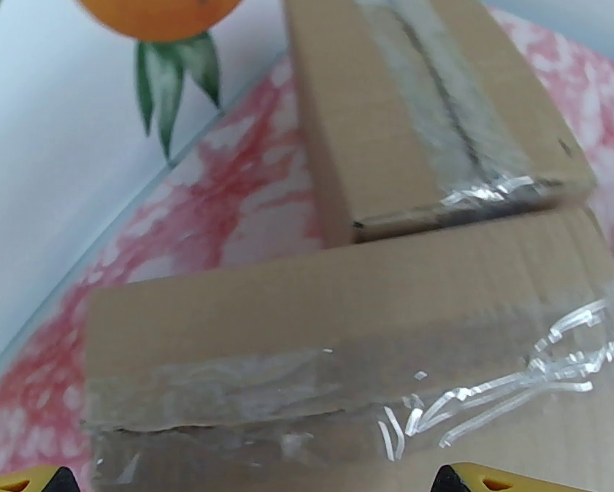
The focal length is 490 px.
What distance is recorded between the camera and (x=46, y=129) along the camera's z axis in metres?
0.340

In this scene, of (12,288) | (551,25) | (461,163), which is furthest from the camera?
(551,25)

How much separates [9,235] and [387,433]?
13.38 inches

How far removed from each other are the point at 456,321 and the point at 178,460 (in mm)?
116

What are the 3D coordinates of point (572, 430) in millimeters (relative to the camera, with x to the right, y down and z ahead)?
(103, 68, 155)

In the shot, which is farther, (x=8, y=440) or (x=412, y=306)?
(x=8, y=440)

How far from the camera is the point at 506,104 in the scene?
23.5 cm

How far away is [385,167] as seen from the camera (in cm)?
22.0

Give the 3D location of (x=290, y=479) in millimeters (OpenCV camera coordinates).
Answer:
(-4, 81, 158)

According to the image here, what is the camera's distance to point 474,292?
0.186 meters

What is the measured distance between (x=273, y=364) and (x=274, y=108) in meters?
0.355

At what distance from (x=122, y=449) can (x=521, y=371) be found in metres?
0.153

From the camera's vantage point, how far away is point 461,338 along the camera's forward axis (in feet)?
0.580

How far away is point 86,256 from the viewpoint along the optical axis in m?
0.429

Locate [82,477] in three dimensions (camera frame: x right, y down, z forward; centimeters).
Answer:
(-16.7, 17.8, 31.7)

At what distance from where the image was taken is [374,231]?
20.9 cm

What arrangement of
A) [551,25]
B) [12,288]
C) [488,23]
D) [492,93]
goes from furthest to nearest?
[551,25]
[12,288]
[488,23]
[492,93]

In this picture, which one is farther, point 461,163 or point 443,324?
point 461,163

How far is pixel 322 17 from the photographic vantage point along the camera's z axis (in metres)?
0.283

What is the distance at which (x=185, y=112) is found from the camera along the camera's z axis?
1.541 feet

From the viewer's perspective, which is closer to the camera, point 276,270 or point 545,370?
point 545,370

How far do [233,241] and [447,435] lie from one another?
281mm

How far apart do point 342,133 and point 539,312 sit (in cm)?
12.3
